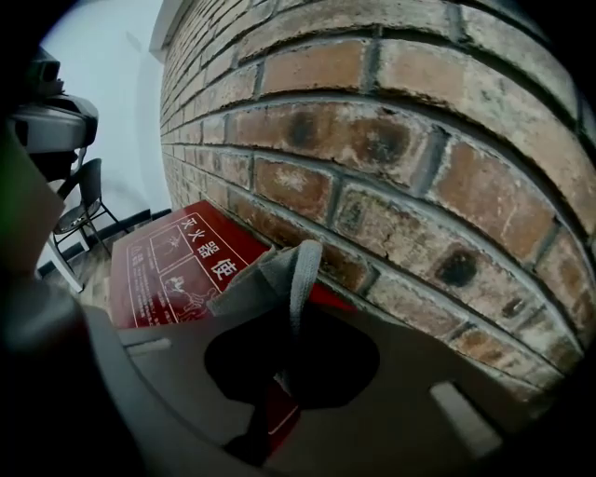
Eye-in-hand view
1. How far into the scene is the brick wall @ (372, 141), counting from the camera? Reply in plain English.
The range from the camera to the brick wall @ (372, 141) is 3.2 inches.
2. How far does the camera sit from the red fire extinguisher box @ (178, 262)? Reply in plain English.
Relative to the camera, the red fire extinguisher box @ (178, 262) sits at a depth of 5.1 inches.
3. Need depth of the spot at pixel (379, 263) from the camera. Reply in plain English.
From the lens, the spot at pixel (379, 263) is about 4.4 inches away.
4. Depth estimate for the spot at pixel (188, 299), please. Reply in plain English.
The camera's distance to the spot at pixel (188, 299) comes out to 4.0 inches.
5. What's the depth of the spot at pixel (334, 220) in this frame? Reply in plain English.
Looking through the camera, the spot at pixel (334, 220) is about 4.9 inches away.
6. Which is farther away in this picture, the spot at pixel (181, 257) or the spot at pixel (288, 115)? Reply in plain English.
Of the spot at pixel (181, 257) and the spot at pixel (288, 115), the one sitting further away is the spot at pixel (181, 257).
7. From the camera, how far is the spot at pixel (373, 194)? Reply in plain English.
In camera coordinates, the spot at pixel (373, 194) has a depth of 3.8 inches.
8. Depth of the spot at pixel (311, 177) from the viewer? Reply in plain English.
In camera coordinates, the spot at pixel (311, 177) has a depth of 4.8 inches.
